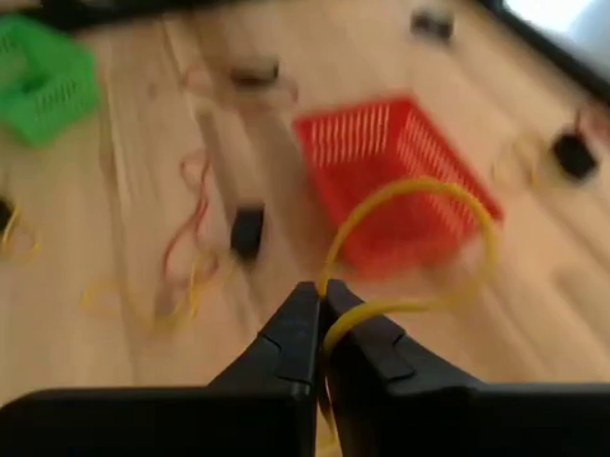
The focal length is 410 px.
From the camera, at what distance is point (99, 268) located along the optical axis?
1.080 ft

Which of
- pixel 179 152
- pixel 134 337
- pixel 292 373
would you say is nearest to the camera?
pixel 292 373

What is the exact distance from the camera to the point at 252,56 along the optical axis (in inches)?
19.98

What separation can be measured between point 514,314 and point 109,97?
1.507 feet

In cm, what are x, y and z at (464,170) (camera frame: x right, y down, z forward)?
(12.1, -4.4, 32.1)

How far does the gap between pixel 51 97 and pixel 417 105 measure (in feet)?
1.15

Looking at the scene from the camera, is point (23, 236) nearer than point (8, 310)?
No

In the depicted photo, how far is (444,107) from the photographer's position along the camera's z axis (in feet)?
1.47

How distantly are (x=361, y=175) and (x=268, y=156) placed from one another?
9.2 cm

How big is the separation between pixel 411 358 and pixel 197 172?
35.7 cm

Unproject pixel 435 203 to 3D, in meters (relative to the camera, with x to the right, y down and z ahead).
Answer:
(0.111, -0.021, 0.360)

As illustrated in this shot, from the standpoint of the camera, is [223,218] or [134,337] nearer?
[134,337]

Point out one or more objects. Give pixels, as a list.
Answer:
- red basket [392, 178]
- yellow rubber band [489, 244]

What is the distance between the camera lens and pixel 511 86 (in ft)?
1.53

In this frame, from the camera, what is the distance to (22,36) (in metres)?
0.46

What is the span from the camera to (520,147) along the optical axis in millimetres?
412

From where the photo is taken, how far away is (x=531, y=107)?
17.65 inches

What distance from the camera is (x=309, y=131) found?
1.188 feet
